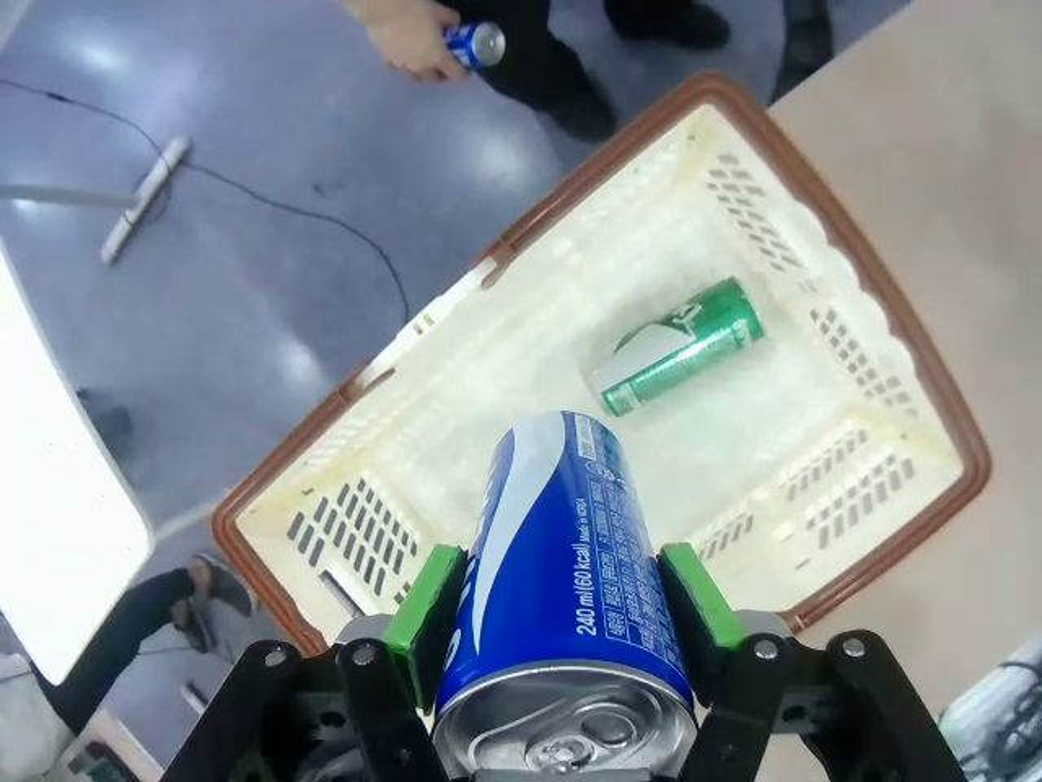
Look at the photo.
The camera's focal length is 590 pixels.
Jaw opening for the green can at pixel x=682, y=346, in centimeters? approx. 4.6 centimeters
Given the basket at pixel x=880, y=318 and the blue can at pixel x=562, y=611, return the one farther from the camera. the basket
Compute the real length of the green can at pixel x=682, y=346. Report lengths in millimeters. approx. 129 millimeters
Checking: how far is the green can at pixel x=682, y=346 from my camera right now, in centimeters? approx. 40.4 centimeters
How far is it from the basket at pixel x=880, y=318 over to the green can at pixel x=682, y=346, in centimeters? approx. 17.0 centimeters
